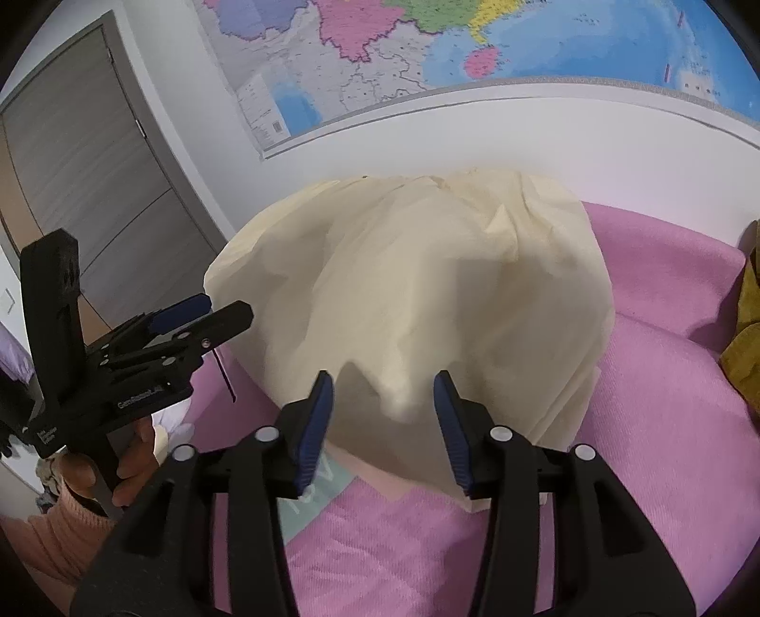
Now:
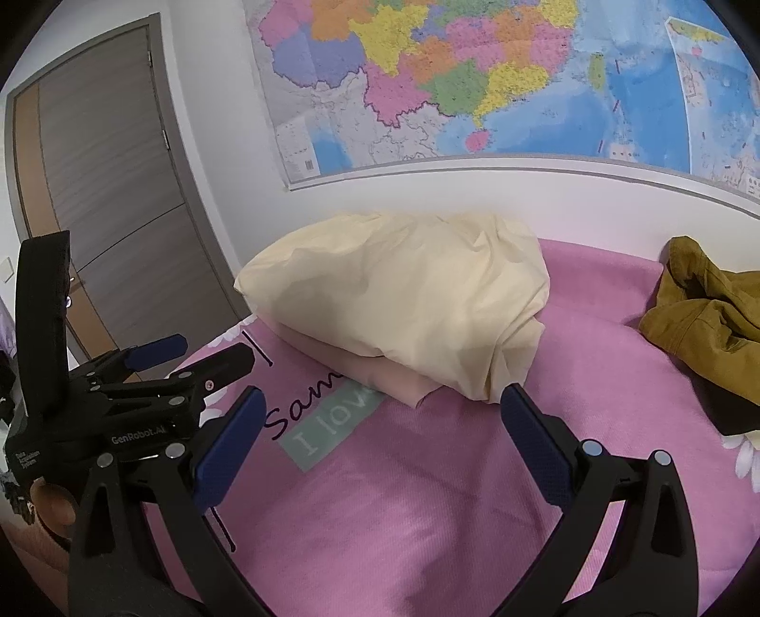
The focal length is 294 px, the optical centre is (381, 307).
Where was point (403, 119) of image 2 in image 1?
[373, 49]
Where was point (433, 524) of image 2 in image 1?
out of view
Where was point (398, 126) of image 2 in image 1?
[368, 59]
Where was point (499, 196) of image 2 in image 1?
[522, 140]
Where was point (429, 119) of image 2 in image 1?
[407, 43]
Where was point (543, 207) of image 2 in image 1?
[588, 157]
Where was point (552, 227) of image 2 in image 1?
[603, 187]
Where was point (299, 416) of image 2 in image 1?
hidden
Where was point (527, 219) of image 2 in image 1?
[566, 174]
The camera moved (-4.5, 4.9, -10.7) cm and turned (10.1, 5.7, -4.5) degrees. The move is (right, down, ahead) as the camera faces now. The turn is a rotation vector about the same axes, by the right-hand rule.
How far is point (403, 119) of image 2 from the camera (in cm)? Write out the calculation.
Match in image 1: (373, 49)
Lens distortion: too large to triangulate
Depth: about 36.6 cm
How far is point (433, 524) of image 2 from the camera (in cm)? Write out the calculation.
Match in image 1: out of view, so can't triangulate
Depth: about 16.0 cm
